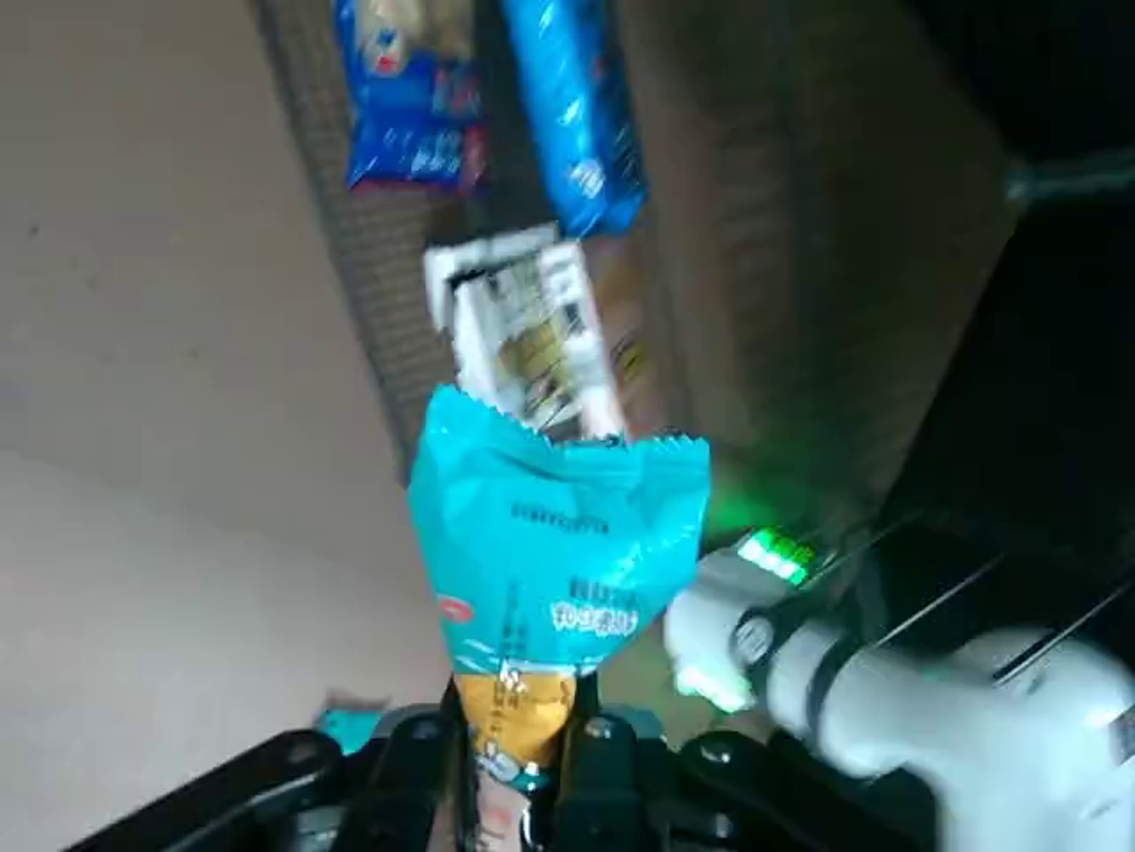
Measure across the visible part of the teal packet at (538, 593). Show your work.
Physical span ≈ 5.8 cm
Edge pixels: (500, 780), (570, 444)
Apparent span = √((570 − 500)² + (780 − 444)²) = 343 px
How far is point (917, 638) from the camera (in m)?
0.528
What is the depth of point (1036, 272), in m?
0.840
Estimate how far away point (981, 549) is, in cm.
76.3
